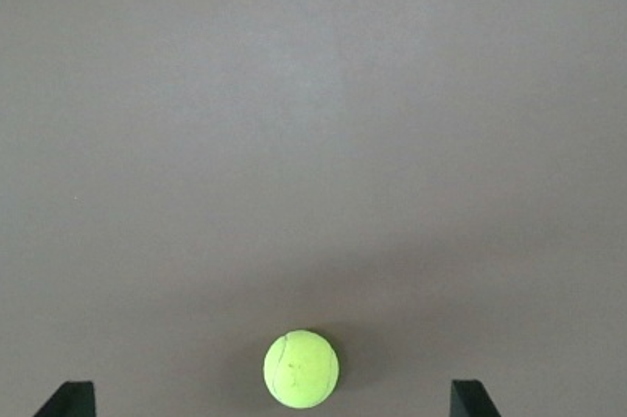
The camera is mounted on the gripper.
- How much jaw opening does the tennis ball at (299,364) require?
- Around 6.4 centimetres.
